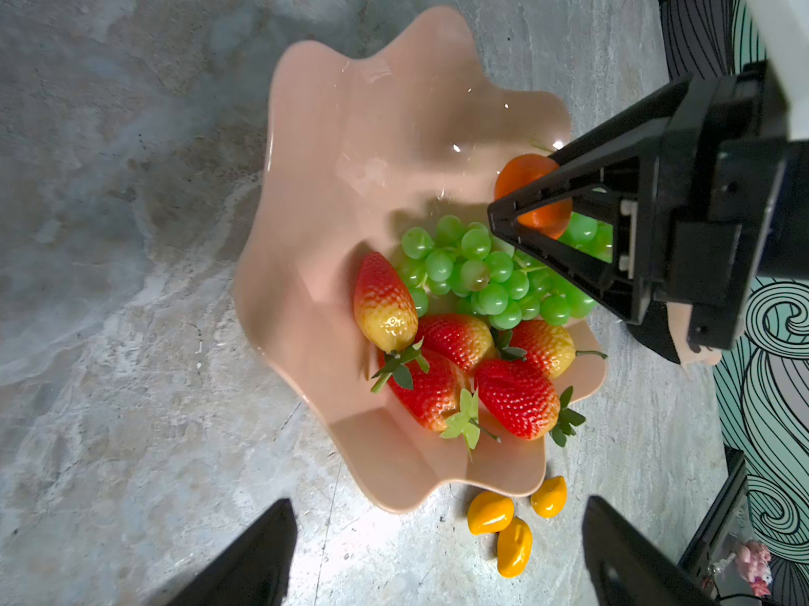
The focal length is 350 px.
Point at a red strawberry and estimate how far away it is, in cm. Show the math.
Position in the image: (384, 310)
Endpoints: (359, 270), (407, 345)
Size in pixels = sqrt((407 - 359)**2 + (345 - 270)**2) = 89 px
True size ~ 4.8 cm
Depth = focal length * true size / size in pixels = 350 * 4.8 / 89 = 18.9 cm
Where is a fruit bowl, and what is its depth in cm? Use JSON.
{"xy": [394, 131], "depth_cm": 21.0}
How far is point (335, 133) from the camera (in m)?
0.177
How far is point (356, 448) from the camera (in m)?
0.157
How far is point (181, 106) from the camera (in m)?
0.171
